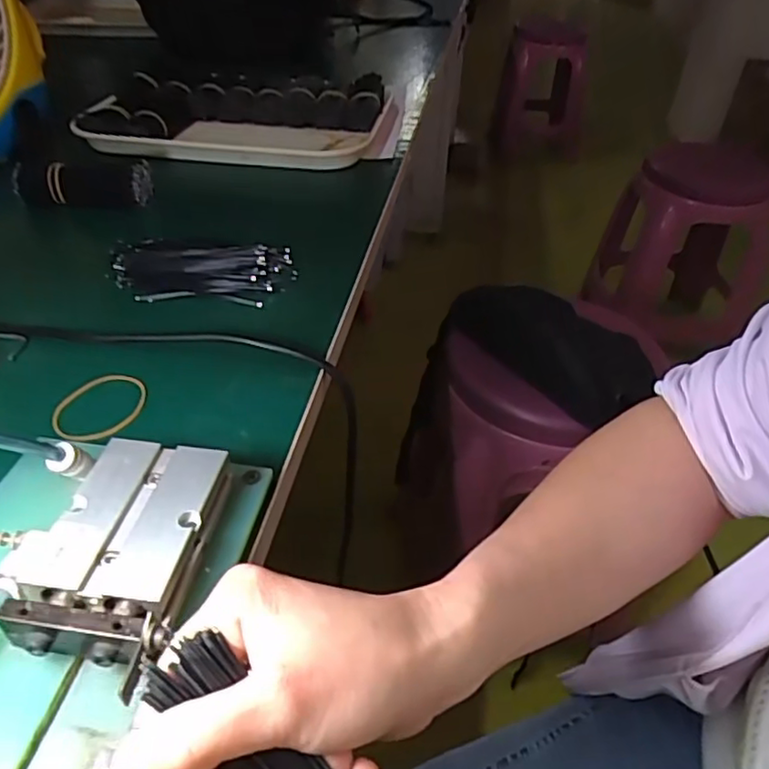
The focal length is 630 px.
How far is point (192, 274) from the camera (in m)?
0.427
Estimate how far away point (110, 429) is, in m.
0.338
